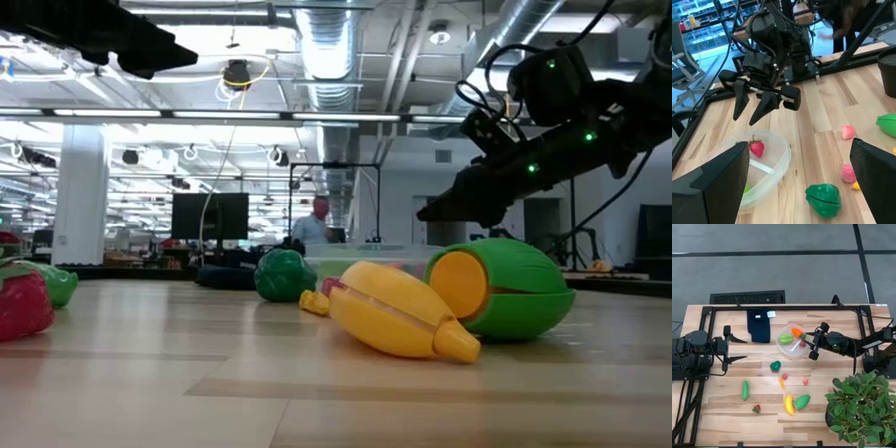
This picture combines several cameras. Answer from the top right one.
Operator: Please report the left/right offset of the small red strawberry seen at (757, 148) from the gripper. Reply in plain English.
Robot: The left/right gap between the gripper fingers and the small red strawberry seen at (757, 148) measures 60 mm left.
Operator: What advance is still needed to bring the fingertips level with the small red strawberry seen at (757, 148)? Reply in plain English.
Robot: Along where the gripper points, the separation between its tips and the small red strawberry seen at (757, 148) is 293 mm.
